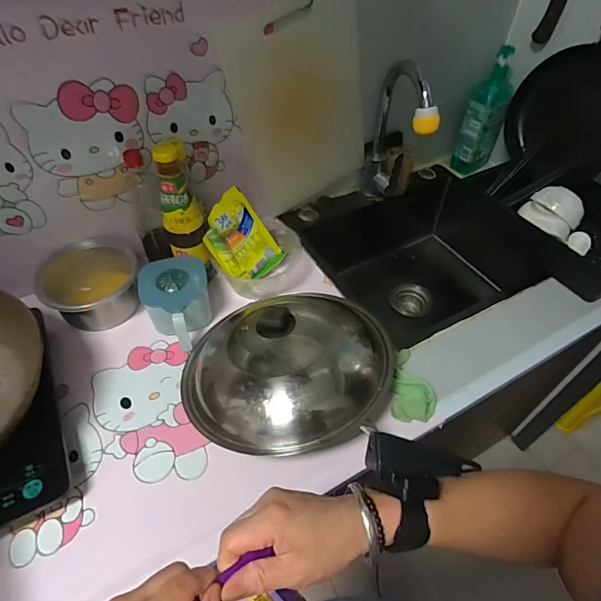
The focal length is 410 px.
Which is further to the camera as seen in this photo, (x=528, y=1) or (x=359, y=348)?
(x=528, y=1)

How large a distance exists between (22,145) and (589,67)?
972mm

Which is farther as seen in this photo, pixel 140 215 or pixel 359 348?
pixel 140 215

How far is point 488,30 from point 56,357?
3.576ft

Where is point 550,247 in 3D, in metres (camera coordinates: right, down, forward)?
(0.472, -0.100, 0.769)

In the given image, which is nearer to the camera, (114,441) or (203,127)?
(114,441)

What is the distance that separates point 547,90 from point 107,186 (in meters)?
0.867

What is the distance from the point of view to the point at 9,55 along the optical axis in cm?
52.6

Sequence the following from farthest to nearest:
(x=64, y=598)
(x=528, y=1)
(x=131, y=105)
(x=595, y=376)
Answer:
(x=595, y=376) → (x=528, y=1) → (x=131, y=105) → (x=64, y=598)

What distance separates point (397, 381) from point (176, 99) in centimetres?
57.2

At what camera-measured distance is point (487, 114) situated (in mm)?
902

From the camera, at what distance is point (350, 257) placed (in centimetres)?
115.0

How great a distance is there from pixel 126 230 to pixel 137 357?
0.240 meters

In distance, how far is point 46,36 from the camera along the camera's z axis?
531 millimetres

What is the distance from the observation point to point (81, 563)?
492mm

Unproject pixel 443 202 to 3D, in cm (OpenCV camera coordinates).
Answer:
(36.6, -25.1, 104.0)

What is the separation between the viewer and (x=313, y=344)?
640 millimetres

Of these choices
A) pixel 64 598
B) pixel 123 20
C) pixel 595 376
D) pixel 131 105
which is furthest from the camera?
pixel 595 376

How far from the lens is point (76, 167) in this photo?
0.655 m

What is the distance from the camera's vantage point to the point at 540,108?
839 mm

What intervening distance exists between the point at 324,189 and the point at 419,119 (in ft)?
0.898

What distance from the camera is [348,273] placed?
1159 millimetres

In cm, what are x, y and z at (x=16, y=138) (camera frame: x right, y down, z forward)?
(-41.1, -23.5, 58.8)
